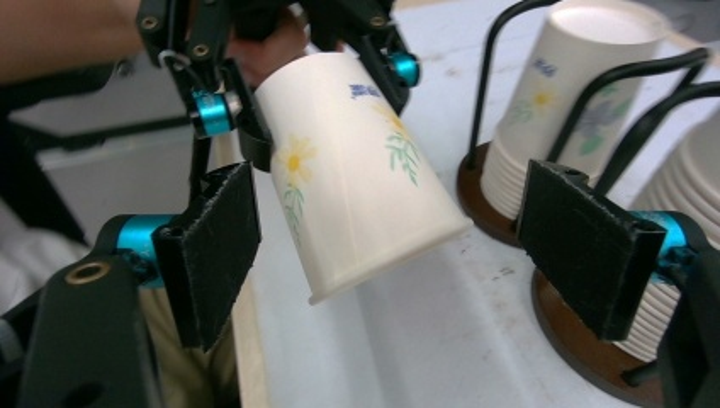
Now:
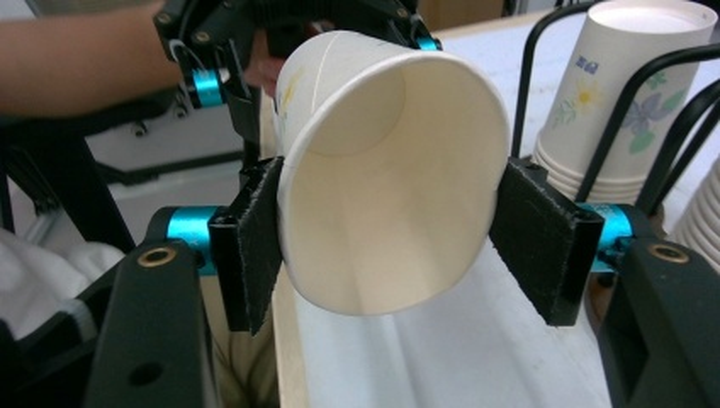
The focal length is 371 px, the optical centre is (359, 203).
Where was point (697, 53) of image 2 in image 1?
[646, 67]
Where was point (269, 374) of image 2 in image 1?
[230, 362]
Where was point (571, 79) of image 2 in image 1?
[529, 79]
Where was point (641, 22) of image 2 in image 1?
[598, 29]
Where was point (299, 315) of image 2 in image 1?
[259, 311]
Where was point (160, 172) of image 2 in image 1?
[106, 136]
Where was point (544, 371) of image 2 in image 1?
[492, 360]
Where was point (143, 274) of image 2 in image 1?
on the gripper
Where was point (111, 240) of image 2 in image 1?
[52, 223]
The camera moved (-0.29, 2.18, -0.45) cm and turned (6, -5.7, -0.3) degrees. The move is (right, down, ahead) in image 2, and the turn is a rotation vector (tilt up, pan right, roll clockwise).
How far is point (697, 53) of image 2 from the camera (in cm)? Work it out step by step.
Match in image 1: (646, 67)
Lens distortion: small
With the camera's turn undone = (646, 67) rotated by (-6, 5.7, 0.3) degrees = (699, 102)
Parallax in y = 102 − 53 = 49 px
Pixels from centre = 102 − 203 = -101 px
Depth = (focal length × move down − pixels from centre × move ahead) / parallax = (371 × 2.18 − (-101) × (-0.45)) / 49 = (808.78 − 45.45) / 49 = 763.33 / 49 = 15.6 cm
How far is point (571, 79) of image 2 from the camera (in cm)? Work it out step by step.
Match in image 1: (529, 79)
Lens distortion: small
With the camera's turn undone = (529, 79) rotated by (-6, 5.7, 0.3) degrees = (571, 117)
Parallax in y = 117 − 79 = 38 px
Pixels from centre = 117 − 203 = -86 px
Depth = (focal length × move down − pixels from centre × move ahead) / parallax = (371 × 2.18 − (-86) × (-0.45)) / 38 = (808.78 − 38.7) / 38 = 770.08 / 38 = 20.3 cm
